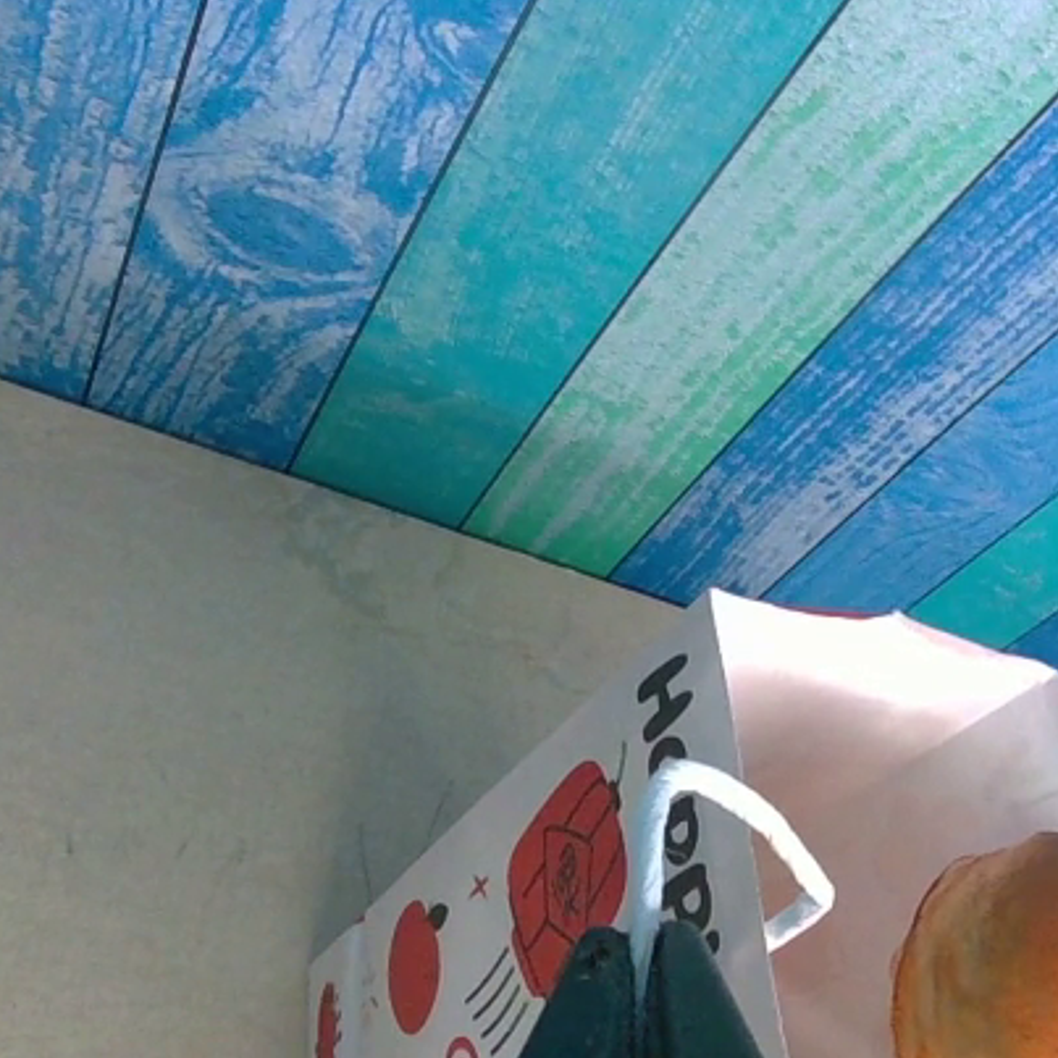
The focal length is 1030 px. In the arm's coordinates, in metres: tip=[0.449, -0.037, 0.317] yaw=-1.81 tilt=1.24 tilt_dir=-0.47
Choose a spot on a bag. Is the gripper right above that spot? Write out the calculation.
Bag: pixel (909, 746)
Going straight down, the gripper lands: below the picture
Gap right in the picture ≈ 0.131 m
Gap up in the picture ≈ 0.111 m
Picture right, in the arm's axes = (cos(yaw), sin(yaw)) = (cos(-1.81), sin(-1.81)) = (-0.237, -0.972)
Picture up, in the arm's axes = (-sin(yaw), cos(yaw)) = (0.972, -0.237)
Move = gap right * picture right + gap up * picture up = 0.131 * (-0.237, -0.972) + 0.111 * (0.972, -0.237) = (0.077, -0.154) m
Target = tip + move = (0.449, -0.037) + (0.077, -0.154) = (0.526, -0.191) m
Distance to move = sqrt(0.077^2 + (-0.154)^2) = 0.172 m
Lined up (within 0.02 m)? 0.172 >= 0.02, so no
